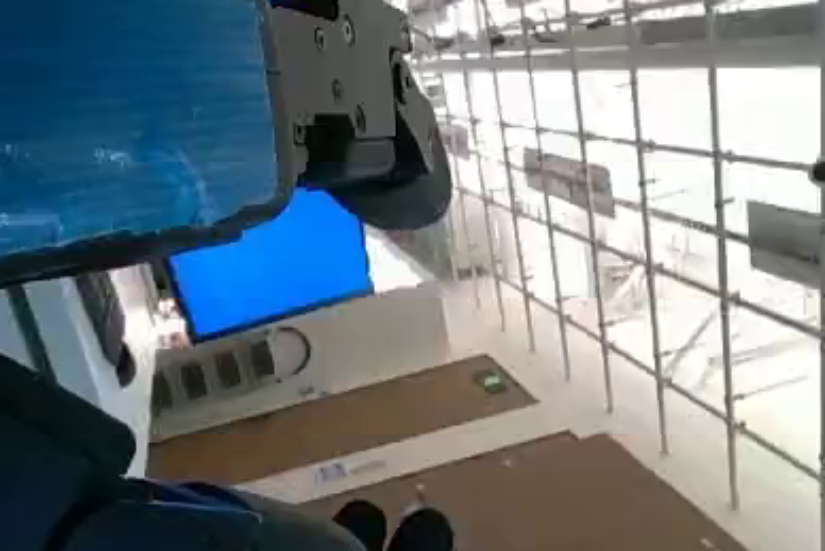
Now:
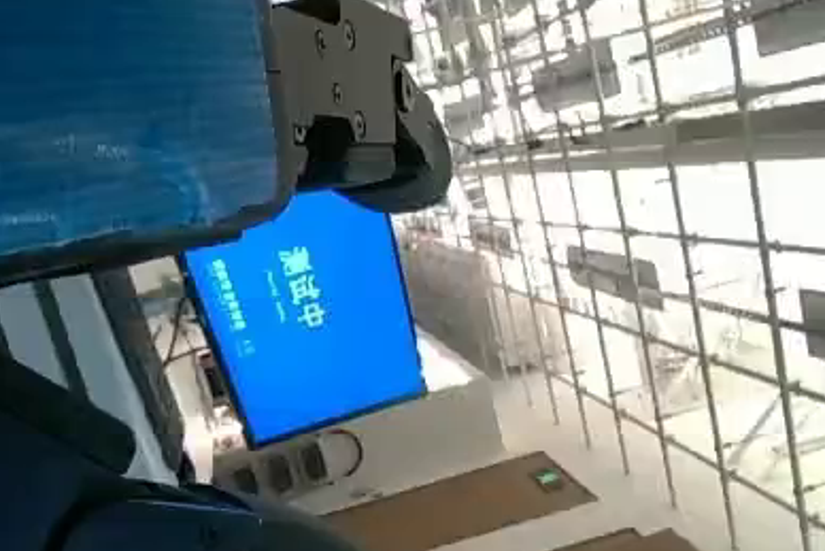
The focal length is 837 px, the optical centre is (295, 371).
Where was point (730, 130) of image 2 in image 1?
[694, 34]
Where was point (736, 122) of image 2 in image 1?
[701, 25]
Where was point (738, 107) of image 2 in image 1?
[705, 9]
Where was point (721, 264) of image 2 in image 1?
[674, 173]
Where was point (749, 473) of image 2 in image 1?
[684, 381]
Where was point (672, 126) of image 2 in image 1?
[637, 27]
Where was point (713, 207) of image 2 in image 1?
[671, 113]
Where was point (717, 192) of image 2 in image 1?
[677, 97]
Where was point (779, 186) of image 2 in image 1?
[738, 93]
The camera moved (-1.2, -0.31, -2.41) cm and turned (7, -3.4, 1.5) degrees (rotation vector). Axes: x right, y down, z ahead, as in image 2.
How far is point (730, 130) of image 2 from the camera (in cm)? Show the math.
Same point in image 1: (694, 34)
Lens distortion: small
Corrected for the turn = (694, 34) rotated by (-7, 3.4, -1.5) degrees = (731, 129)
Parallax in x = 731 - 730 = 1 px, too small to triangulate
Estimated depth ≈ 311.7 cm
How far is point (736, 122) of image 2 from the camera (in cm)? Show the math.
Same point in image 1: (701, 25)
Lens distortion: small
Corrected for the turn = (701, 25) rotated by (-7, 3.4, -1.5) degrees = (737, 120)
Parallax in y = 120 - 122 = -2 px, too small to triangulate
Estimated depth ≈ 308.1 cm
